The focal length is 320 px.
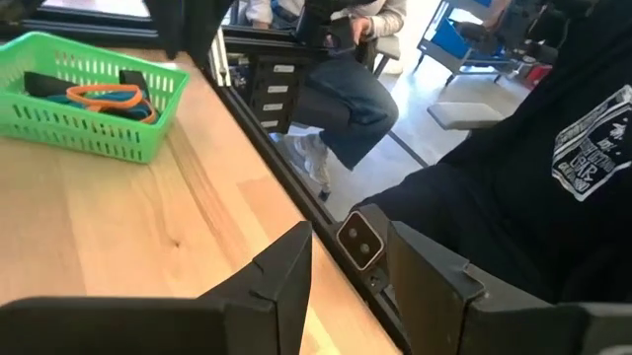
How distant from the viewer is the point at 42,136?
11.23 inches

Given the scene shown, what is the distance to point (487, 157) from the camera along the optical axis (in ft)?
2.76

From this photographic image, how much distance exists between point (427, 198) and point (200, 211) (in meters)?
0.64

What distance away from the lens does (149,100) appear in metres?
0.34

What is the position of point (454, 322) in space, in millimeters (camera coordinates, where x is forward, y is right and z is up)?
(63, 27, -28)

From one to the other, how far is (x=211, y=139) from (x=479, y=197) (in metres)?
0.68

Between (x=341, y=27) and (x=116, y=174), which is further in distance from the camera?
(x=341, y=27)

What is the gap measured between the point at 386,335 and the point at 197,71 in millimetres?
436

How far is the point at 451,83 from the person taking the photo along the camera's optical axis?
12.336ft

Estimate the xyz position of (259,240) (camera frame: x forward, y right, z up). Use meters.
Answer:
(0.294, -0.055, -0.055)

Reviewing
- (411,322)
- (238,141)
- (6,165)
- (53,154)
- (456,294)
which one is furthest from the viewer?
(238,141)

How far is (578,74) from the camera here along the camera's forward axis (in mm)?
663

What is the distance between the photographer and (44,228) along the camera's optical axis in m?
0.24

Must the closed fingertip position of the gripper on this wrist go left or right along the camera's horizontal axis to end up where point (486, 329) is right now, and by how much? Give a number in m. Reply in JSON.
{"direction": "right", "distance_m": 0.018}

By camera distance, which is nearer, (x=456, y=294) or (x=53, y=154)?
(x=456, y=294)

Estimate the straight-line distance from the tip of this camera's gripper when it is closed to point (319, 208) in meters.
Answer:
0.23

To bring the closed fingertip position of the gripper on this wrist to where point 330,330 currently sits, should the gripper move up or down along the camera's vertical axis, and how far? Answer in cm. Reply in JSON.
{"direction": "down", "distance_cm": 10.0}

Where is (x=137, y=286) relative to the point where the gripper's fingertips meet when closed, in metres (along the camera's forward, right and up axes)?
(0.119, -0.141, -0.057)

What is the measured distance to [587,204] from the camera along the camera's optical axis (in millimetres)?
610

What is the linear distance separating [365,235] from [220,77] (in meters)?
0.33

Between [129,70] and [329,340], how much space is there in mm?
336

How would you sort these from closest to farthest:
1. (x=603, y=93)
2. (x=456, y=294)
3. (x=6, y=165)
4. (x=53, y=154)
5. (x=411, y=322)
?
(x=456, y=294)
(x=411, y=322)
(x=6, y=165)
(x=53, y=154)
(x=603, y=93)

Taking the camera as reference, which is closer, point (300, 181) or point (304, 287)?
point (304, 287)

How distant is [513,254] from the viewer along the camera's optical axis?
698mm

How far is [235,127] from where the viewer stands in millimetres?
408

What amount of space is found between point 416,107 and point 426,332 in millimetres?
2970

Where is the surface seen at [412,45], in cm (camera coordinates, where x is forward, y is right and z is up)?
(346.8, 101.6, 147.2)
